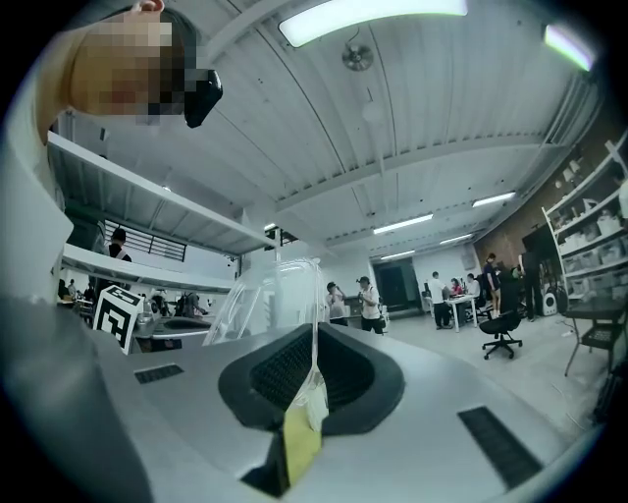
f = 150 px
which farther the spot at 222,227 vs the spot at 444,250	The spot at 444,250
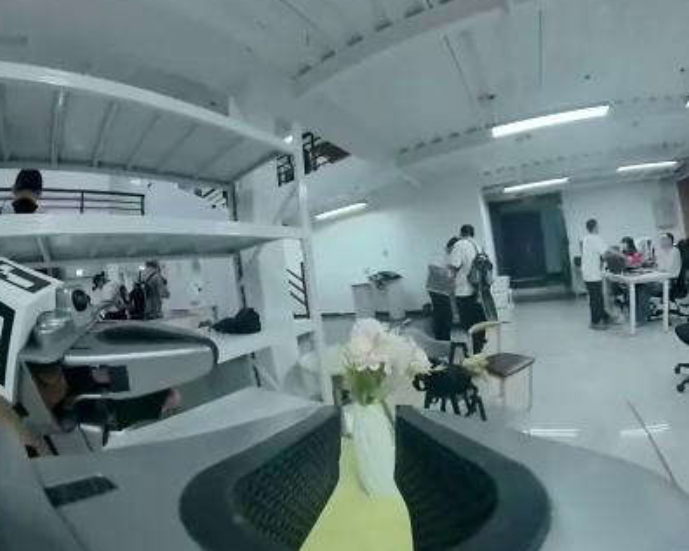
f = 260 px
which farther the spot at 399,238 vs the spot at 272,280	The spot at 399,238
